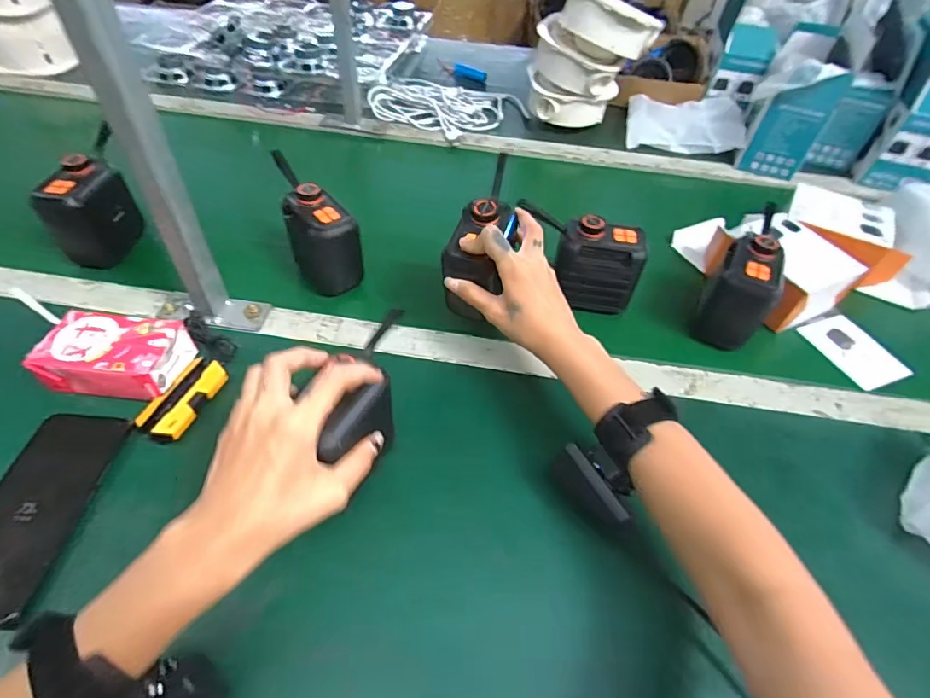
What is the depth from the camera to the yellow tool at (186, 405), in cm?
41.5
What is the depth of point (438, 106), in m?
0.811
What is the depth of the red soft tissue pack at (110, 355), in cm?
42.9
